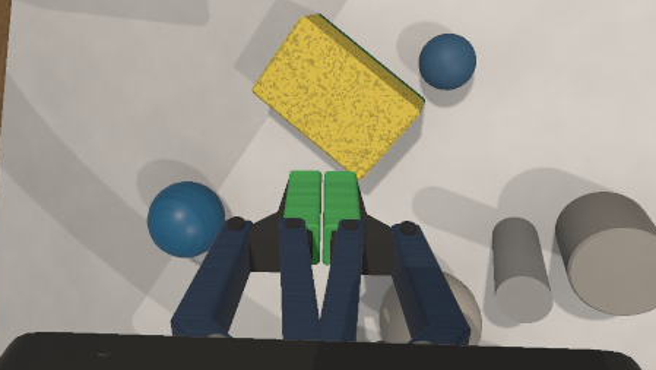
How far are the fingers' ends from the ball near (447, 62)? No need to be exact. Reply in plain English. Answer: I'd put it at 155 mm.
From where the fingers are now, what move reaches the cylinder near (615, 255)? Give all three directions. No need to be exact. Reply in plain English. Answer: 156 mm to the right, 85 mm down and 80 mm forward to get there.
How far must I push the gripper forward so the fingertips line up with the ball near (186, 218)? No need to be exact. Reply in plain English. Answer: About 151 mm along the axis.
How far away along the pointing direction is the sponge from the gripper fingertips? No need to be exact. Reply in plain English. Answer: 149 mm along the approach axis.
